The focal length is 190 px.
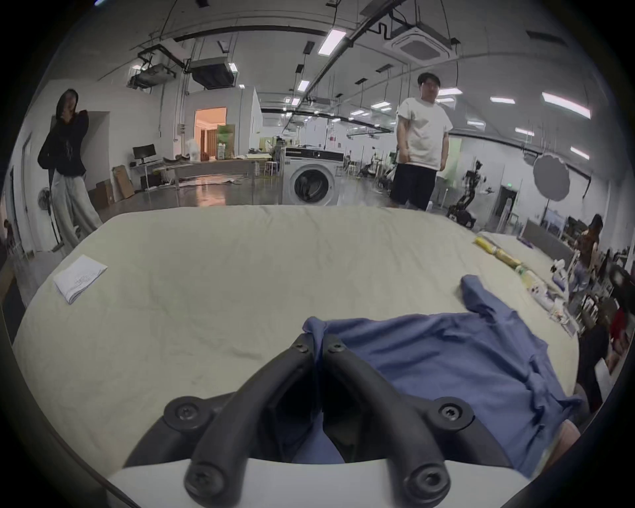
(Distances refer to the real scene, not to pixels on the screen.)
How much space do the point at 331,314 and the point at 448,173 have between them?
18.747 ft

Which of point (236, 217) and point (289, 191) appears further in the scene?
point (289, 191)

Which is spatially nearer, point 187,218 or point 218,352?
point 218,352

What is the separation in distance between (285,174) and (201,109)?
5.90 m

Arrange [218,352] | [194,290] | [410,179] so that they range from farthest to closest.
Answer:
[410,179]
[194,290]
[218,352]

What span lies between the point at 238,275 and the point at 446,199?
580.7 centimetres

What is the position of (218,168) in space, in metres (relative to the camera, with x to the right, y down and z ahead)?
(-0.816, -0.702, 1.290)

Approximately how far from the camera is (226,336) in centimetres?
23.0

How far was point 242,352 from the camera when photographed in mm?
215

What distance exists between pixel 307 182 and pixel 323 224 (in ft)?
4.32

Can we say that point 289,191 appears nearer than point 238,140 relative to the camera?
Yes

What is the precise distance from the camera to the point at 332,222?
2.181 feet

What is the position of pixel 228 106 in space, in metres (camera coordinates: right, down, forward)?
(-2.891, -4.772, 4.349)

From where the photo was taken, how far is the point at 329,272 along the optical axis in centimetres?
39.6

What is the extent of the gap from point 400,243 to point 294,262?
360 mm

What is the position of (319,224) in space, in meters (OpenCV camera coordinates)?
(0.005, -0.104, 0.637)

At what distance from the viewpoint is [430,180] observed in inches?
56.21

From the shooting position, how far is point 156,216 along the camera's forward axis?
1.884ft

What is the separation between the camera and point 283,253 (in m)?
0.44

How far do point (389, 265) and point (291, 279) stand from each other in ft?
0.81

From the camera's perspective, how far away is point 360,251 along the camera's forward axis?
498mm

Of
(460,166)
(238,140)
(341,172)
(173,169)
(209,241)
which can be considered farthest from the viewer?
(238,140)

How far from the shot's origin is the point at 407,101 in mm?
1177
